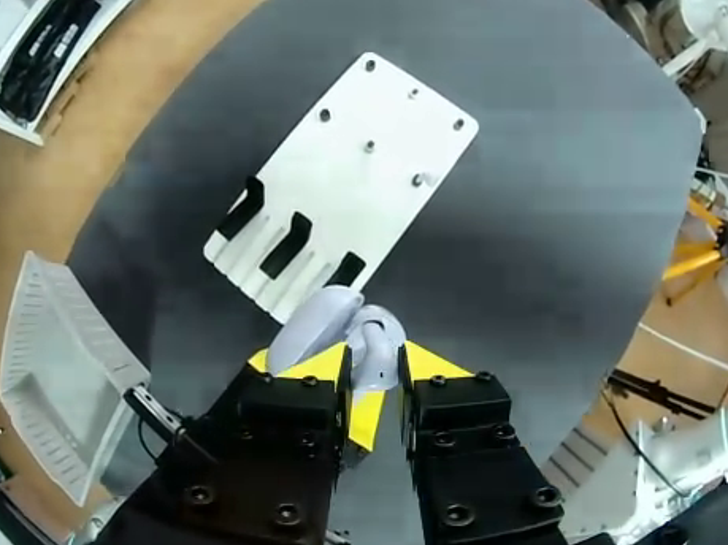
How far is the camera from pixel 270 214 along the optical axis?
0.334 metres

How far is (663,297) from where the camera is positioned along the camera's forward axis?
3.573ft

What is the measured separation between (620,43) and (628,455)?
690 mm

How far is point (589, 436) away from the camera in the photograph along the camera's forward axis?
486mm

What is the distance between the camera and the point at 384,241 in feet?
1.099

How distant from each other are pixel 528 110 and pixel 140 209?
49.4 cm

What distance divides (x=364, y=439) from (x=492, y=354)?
25.0cm

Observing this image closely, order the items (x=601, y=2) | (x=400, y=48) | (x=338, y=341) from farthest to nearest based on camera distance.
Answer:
(x=601, y=2) > (x=400, y=48) > (x=338, y=341)

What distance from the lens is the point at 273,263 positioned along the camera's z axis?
31.3 centimetres

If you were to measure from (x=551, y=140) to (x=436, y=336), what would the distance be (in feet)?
0.880

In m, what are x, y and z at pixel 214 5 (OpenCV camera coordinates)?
(-0.727, -1.189, 1.065)

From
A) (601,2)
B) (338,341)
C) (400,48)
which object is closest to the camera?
(338,341)

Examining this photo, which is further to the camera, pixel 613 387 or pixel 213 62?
pixel 613 387

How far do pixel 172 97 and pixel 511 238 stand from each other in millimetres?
455

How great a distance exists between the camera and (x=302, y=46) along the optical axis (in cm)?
33.6

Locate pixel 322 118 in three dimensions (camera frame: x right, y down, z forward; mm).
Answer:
(-46, -162, 326)

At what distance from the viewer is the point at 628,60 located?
328mm

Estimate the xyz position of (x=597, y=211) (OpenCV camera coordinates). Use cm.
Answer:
(28.6, -6.7, 33.7)

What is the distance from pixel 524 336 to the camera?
13.49 inches

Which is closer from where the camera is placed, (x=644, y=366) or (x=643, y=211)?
(x=643, y=211)

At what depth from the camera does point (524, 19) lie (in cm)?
33.0

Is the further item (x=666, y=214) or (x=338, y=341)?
(x=666, y=214)

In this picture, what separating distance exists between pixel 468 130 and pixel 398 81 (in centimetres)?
9.7
